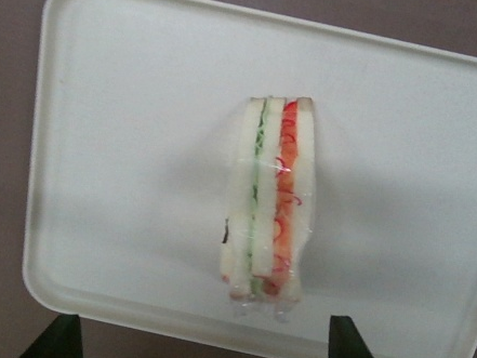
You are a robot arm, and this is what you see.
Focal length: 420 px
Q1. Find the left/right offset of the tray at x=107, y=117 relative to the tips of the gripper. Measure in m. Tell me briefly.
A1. Roughly 0.087 metres left.

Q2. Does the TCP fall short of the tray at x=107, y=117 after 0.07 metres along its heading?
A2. yes

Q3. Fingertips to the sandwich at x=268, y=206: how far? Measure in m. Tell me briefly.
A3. 0.111 metres away.

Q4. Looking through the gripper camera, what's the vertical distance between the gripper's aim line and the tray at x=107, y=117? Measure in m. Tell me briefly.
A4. Should be 0.078 metres up.

